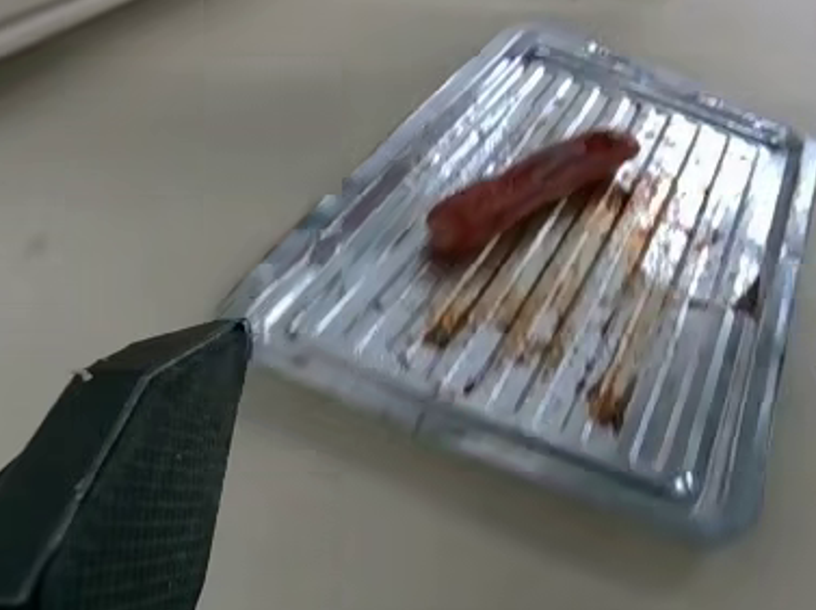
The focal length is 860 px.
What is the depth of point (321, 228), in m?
0.276
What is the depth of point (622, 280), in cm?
28.4
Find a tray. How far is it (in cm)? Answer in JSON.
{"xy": [598, 357], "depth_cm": 25.4}
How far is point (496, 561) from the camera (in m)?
0.199
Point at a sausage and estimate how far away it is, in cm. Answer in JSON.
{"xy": [483, 210], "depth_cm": 28.3}
